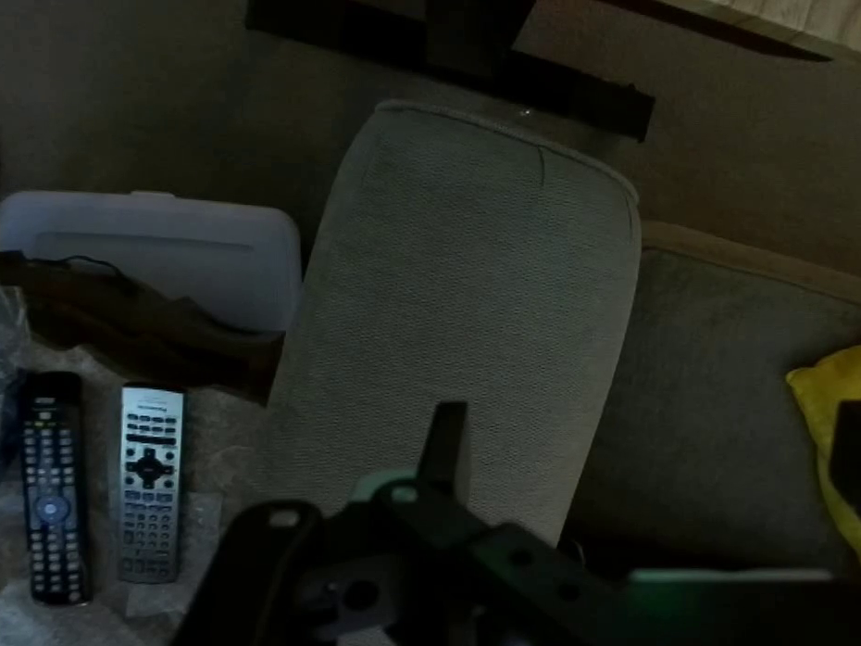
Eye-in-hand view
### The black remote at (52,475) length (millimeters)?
I'd guess 208 millimeters.

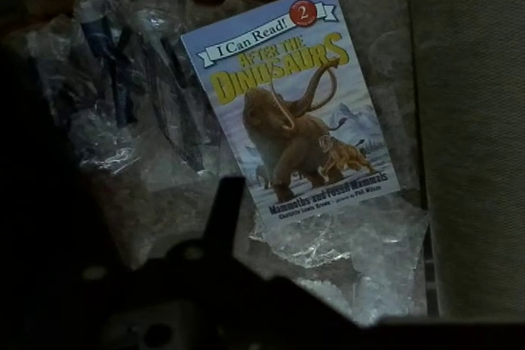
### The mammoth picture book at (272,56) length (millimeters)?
I'd guess 229 millimeters.

